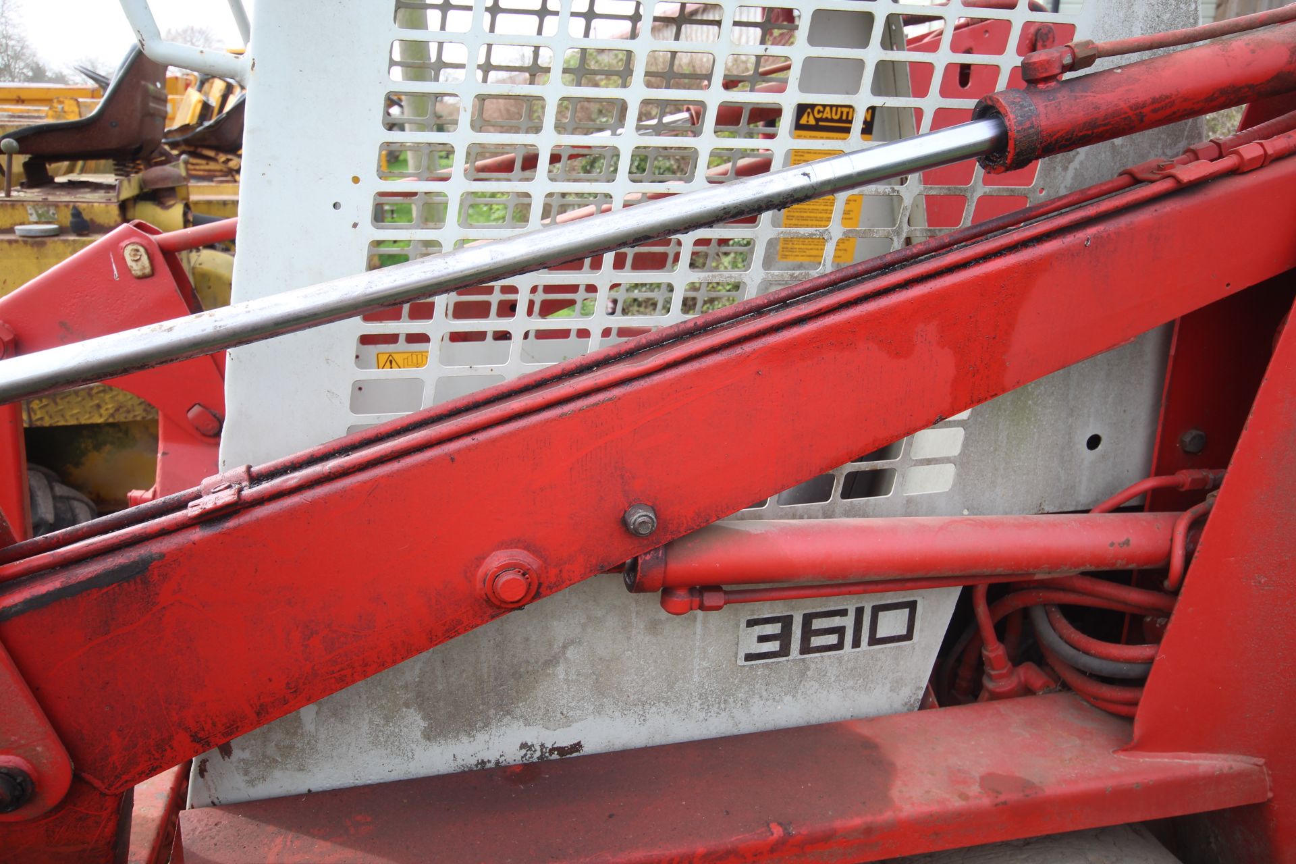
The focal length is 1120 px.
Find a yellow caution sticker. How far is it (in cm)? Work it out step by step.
Position in the image: (822, 208)
Edge pixels: (814, 263), (829, 104)
Size in pixels = sqrt((829 - 814)^2 + (263 - 104)^2) = 160 px
True size: about 15.8 cm
Distance = focal length * true size / size in pixels = 1120 * 15.8 / 160 = 110.6 cm
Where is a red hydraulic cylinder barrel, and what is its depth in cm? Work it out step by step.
Position in the image: (906, 548)
Edge pixels: (626, 572), (1170, 536)
Size in pixels = sqrt((1170 - 626)^2 + (572 - 536)^2) = 545 px
True size: about 52.2 cm
Distance = focal length * true size / size in pixels = 1120 * 52.2 / 545 = 107.3 cm
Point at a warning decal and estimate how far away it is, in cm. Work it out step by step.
Position in the image: (828, 121)
Edge pixels: (794, 122), (873, 122)
Size in pixels = 873 - 794 = 79 px
True size: about 7.7 cm
Distance = focal length * true size / size in pixels = 1120 * 7.7 / 79 = 109.2 cm
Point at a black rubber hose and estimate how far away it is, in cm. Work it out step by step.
Position in the image: (1078, 655)
Edge pixels: (1027, 613), (1142, 678)
Size in pixels = sqrt((1142 - 1027)^2 + (678 - 613)^2) = 132 px
True size: about 14.3 cm
Distance = focal length * true size / size in pixels = 1120 * 14.3 / 132 = 121.3 cm
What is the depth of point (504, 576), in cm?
93.6
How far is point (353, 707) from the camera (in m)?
1.082
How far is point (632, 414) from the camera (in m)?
0.945
